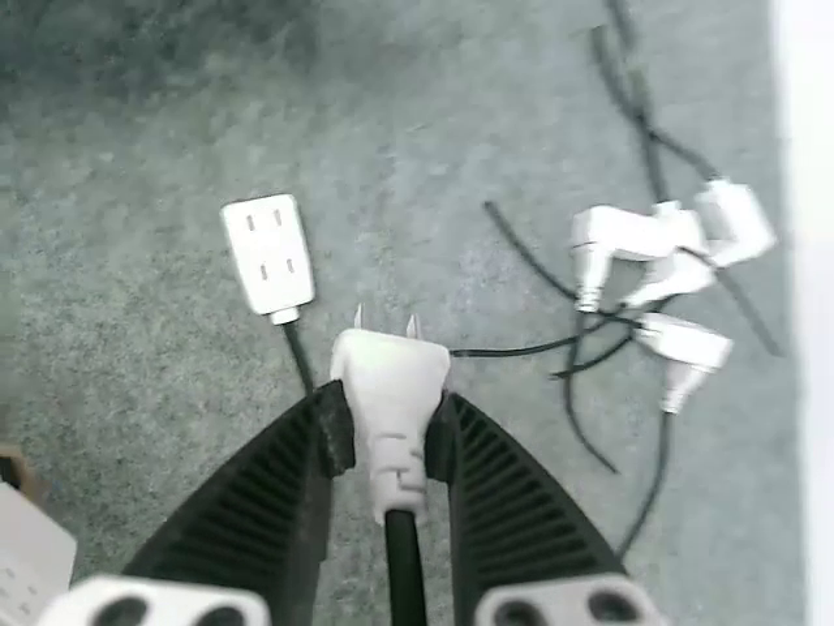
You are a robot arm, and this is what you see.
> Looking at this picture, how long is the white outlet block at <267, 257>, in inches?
2.0 in
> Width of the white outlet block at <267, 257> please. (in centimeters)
3.1 cm
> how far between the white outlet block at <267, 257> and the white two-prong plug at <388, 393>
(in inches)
5.9 in
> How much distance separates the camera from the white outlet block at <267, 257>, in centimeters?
25.7 cm
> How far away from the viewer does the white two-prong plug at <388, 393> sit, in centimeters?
12.7 cm
